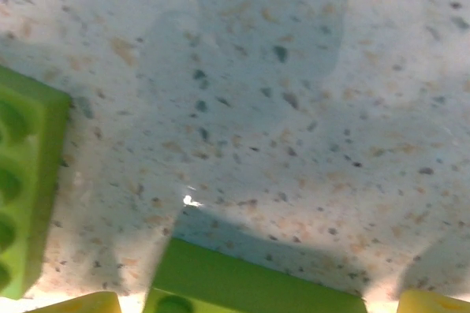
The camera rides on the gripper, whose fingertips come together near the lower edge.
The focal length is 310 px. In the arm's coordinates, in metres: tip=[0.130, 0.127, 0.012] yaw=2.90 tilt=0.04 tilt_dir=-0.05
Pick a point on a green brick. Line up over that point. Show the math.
Green brick: at (252, 307)
Spot straight below the gripper: (258, 307)
Gap right in the picture ≈ -0.001 m
Gap up in the picture ≈ 0.009 m
Picture right, in the arm's axes = (cos(yaw), sin(yaw)) = (cos(2.90), sin(2.90)) = (-0.971, 0.239)
Picture up, in the arm's axes = (-sin(yaw), cos(yaw)) = (-0.239, -0.971)
Move = gap right · picture right + gap up · picture up = -0.001 · (-0.971, 0.239) + 0.009 · (-0.239, -0.971) = (-0.001, -0.009) m
Target = tip + move = (0.130, 0.127) + (-0.001, -0.009) = (0.129, 0.118) m
Distance to move = √((-0.001)² + (-0.009)²) = 0.009 m
Already lined up (within 0.02 m)? 0.009 < 0.02, so yes
